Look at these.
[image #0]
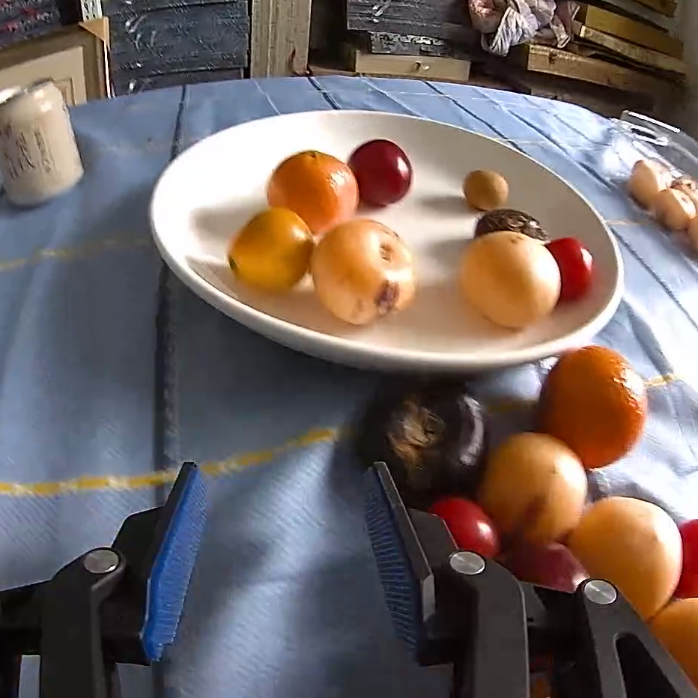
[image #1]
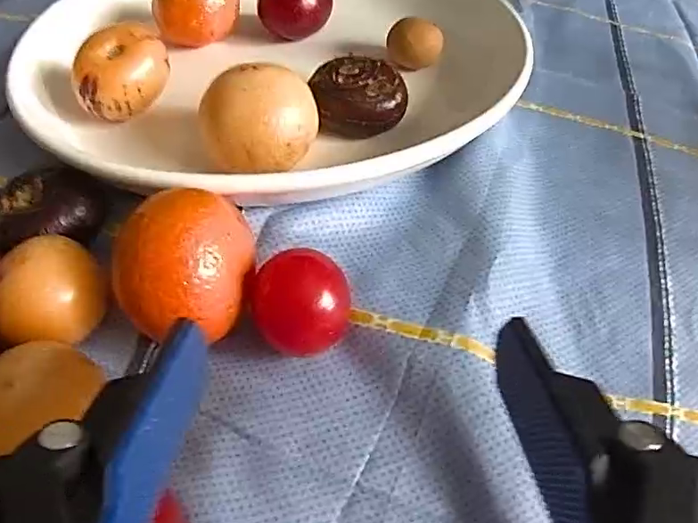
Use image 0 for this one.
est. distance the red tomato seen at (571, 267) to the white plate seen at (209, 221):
19.2 cm.
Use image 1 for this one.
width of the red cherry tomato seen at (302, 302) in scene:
3.0 cm.
